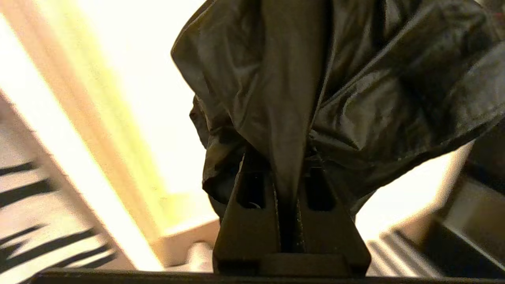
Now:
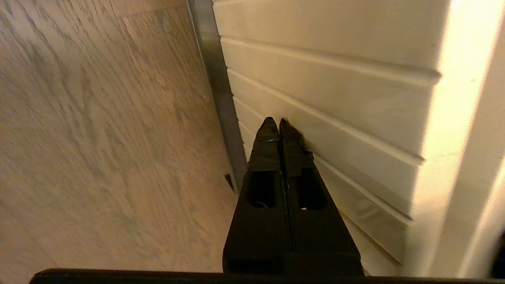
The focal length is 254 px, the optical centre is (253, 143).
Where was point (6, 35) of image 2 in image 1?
out of view
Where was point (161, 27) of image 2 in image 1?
out of view
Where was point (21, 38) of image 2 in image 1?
out of view
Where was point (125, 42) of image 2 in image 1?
out of view
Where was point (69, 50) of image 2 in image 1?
out of view
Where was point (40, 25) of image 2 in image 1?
out of view
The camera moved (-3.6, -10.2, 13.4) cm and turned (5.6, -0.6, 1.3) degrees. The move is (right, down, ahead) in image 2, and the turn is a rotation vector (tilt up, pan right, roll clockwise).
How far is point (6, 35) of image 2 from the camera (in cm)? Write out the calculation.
Match in image 1: out of view, so can't triangulate
Depth by eye: about 32.4 cm
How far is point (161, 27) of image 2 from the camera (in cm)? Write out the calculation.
Match in image 1: out of view, so can't triangulate
Depth by eye: about 39.1 cm
